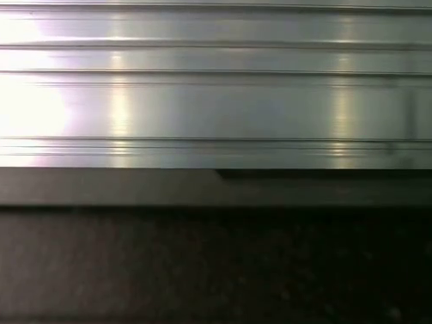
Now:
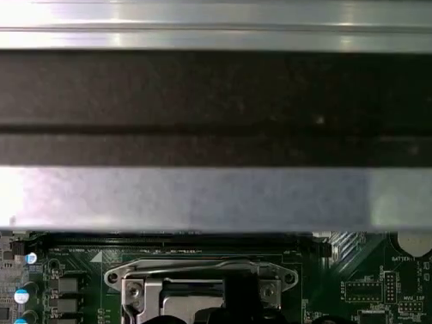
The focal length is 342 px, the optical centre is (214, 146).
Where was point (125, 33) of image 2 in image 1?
[122, 52]
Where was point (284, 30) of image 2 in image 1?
[284, 46]
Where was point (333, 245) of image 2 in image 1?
hidden
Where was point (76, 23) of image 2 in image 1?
[74, 39]
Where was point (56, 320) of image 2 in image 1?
out of view
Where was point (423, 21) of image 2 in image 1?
[424, 37]
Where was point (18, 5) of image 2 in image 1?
[15, 21]
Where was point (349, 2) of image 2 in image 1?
[349, 17]
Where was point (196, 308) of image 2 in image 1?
out of view
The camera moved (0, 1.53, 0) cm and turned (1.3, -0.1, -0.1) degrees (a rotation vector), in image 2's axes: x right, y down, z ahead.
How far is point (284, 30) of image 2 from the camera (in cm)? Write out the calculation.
Match in image 1: (284, 46)
Lens distortion: small
With the camera's turn undone = (284, 46) rotated by (-1.3, 0.1, 0.1) degrees = (284, 54)
Shift in y = 54 - 30 = 24 px
Pixels from centre = 54 - 146 = -92 px
Depth = (focal length · move down - pixels from centre · move ahead) / shift = (342 · 1.53 - (-92) · 0) / 24 = (523.26 - 0) / 24 = 523.26 / 24 = 21.8 cm
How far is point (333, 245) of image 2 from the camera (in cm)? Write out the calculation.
Match in image 1: hidden, so can't triangulate
Depth ≈ 18.2 cm
